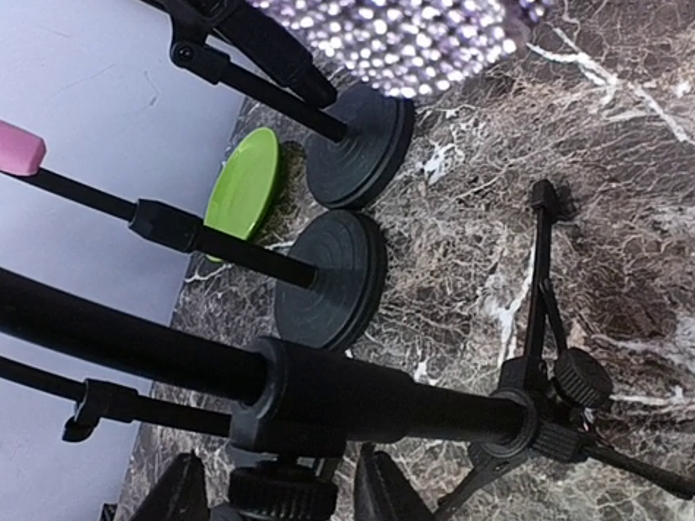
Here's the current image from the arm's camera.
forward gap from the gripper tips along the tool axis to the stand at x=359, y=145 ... 28 cm.
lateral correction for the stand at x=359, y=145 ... Right.
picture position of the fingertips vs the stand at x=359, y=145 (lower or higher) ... Lower.
